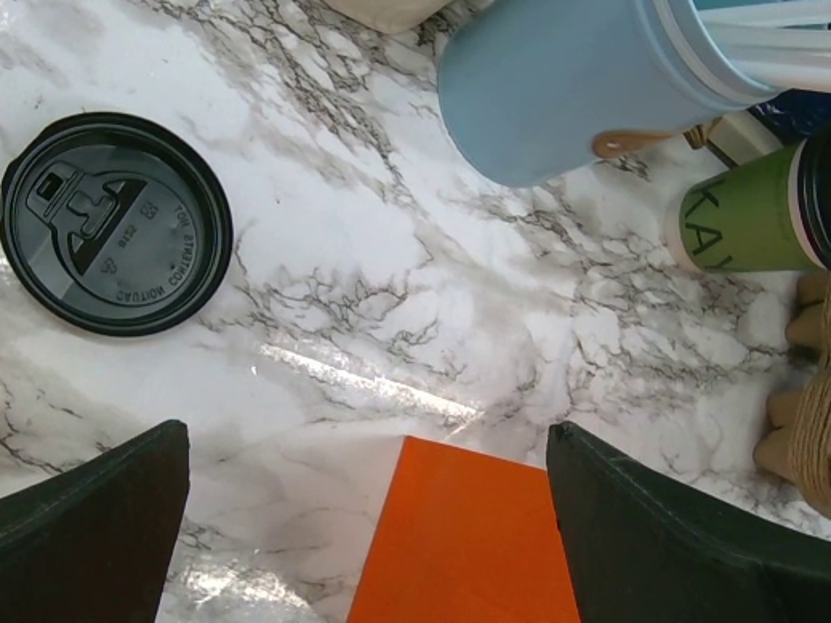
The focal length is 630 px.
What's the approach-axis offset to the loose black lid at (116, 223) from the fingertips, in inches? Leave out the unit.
5.4
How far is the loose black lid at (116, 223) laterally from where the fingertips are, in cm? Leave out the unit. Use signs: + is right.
-11.5
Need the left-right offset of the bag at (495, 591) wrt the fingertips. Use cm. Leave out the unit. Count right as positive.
+4.6
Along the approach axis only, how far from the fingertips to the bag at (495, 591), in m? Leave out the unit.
0.006
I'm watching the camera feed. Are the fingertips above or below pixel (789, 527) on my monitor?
above
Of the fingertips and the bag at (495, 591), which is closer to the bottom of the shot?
the bag at (495, 591)
